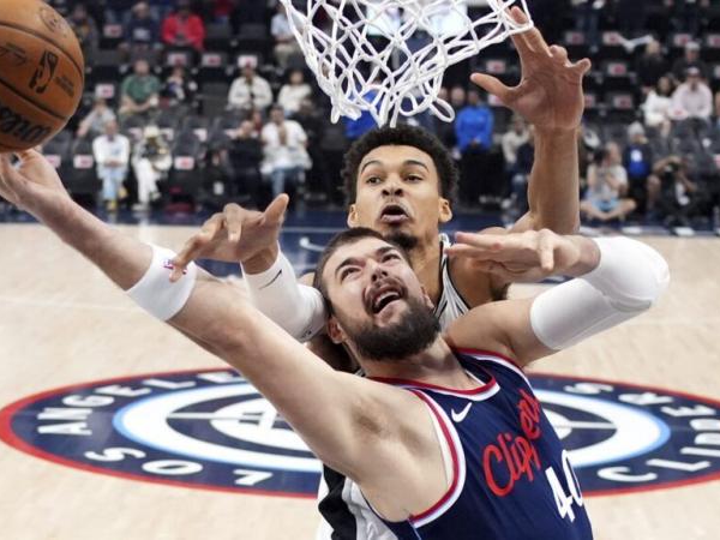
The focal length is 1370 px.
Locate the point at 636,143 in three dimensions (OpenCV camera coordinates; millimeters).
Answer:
(3562, -1631, 17649)

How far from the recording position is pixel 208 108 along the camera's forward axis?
62.6 feet

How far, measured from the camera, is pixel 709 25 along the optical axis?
20816 millimetres

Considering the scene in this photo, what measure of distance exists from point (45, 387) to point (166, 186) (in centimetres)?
921

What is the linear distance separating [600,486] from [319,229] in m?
9.49

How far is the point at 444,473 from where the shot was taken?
3.25 meters

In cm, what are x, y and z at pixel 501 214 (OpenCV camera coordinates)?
(186, -74, 1805)

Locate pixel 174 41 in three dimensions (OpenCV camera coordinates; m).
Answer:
(-2.75, -3.39, 20.24)

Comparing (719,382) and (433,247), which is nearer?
(433,247)

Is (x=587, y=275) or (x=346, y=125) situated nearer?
(x=587, y=275)

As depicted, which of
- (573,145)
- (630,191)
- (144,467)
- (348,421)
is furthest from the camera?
(630,191)

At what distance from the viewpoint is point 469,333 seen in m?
3.66

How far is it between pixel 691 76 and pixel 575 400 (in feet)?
35.1

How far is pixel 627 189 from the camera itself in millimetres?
17522

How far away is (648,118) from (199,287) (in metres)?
16.4

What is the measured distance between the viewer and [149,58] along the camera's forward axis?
1969 cm

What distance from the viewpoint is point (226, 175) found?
1751cm

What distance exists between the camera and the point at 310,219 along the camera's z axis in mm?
17555

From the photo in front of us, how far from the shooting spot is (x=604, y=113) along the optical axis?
18928 mm

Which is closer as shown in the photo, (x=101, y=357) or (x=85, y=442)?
(x=85, y=442)

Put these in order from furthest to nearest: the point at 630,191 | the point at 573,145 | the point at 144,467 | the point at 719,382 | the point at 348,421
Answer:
the point at 630,191
the point at 719,382
the point at 144,467
the point at 573,145
the point at 348,421

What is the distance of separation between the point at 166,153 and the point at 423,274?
14.1 metres

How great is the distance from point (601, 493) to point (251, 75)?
12.6 m
